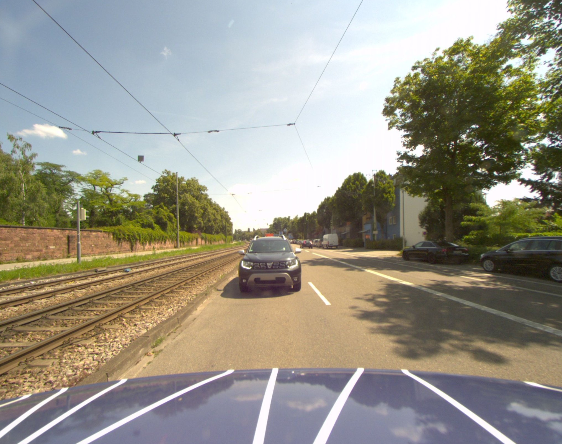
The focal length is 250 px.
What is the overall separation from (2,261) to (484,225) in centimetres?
3176

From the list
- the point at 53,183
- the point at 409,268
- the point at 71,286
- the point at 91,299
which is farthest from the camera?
the point at 53,183

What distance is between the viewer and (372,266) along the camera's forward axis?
558 inches

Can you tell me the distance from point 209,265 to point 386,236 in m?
31.9

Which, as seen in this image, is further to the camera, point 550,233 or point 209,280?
point 550,233

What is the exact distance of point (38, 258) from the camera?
14989 millimetres

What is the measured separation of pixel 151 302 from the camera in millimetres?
6350

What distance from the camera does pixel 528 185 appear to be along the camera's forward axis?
28.2 metres

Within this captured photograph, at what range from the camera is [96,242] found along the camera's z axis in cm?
2012

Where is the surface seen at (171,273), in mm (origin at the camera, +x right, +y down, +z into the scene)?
(-5591, 2631, 12564)

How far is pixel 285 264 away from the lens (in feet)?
22.7

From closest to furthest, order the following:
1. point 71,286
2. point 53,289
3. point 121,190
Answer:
point 53,289, point 71,286, point 121,190

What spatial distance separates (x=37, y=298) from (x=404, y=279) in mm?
12245

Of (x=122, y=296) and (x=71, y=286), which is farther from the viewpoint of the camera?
(x=71, y=286)

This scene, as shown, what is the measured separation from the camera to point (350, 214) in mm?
44887

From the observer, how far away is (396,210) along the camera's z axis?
122 feet

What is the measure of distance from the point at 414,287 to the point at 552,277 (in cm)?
554

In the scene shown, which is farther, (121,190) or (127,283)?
(121,190)

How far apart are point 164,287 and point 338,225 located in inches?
2073

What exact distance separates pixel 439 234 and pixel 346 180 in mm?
25707

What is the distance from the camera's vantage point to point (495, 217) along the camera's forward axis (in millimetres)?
19342

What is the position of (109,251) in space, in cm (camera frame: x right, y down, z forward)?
(-1500, 263, 2156)

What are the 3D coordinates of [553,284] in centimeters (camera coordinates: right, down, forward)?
(957, 221, 890)
